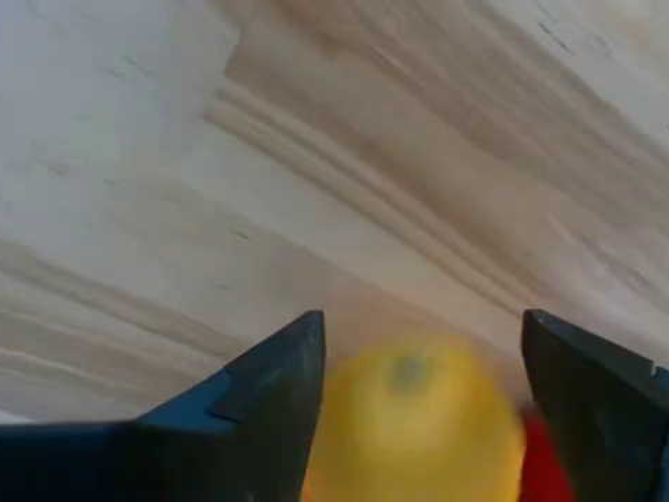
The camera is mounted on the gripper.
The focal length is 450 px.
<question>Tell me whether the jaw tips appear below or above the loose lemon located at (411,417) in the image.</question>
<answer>above</answer>
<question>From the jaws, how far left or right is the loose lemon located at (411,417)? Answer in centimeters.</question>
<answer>left by 0.4 cm</answer>
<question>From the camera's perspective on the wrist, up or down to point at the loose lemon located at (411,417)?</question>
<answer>down</answer>
